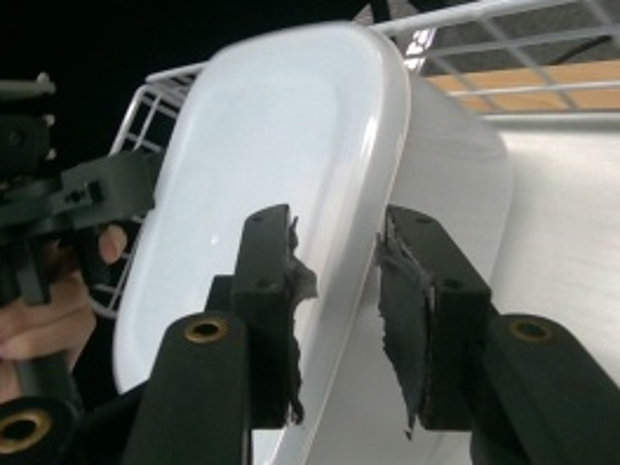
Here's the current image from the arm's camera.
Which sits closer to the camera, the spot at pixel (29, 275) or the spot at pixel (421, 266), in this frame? the spot at pixel (421, 266)
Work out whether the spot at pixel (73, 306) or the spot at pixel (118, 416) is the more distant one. the spot at pixel (73, 306)
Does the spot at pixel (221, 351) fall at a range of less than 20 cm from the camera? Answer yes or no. yes
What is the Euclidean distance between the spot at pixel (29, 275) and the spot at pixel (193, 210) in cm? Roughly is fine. about 8 cm
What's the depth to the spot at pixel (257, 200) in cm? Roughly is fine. about 17 cm
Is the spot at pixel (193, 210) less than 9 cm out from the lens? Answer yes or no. no
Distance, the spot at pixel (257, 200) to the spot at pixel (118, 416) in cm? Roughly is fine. about 11 cm
